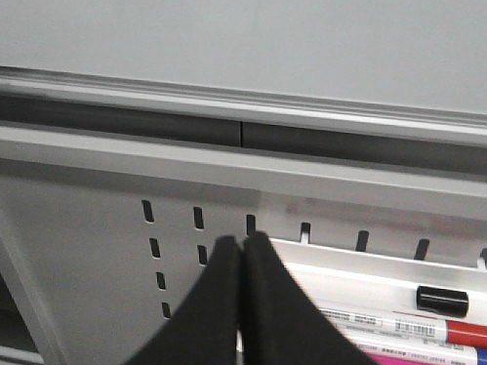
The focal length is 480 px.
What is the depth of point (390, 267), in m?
0.341
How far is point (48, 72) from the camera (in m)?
0.294
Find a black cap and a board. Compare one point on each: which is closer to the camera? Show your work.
Black cap: pixel (443, 300), depth ~ 32.4 cm
Board: pixel (272, 4), depth ~ 24.1 cm
Depths: 24.1 < 32.4
Closer to the camera: board
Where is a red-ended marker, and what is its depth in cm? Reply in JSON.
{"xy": [418, 325], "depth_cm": 31.1}
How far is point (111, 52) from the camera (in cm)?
27.6
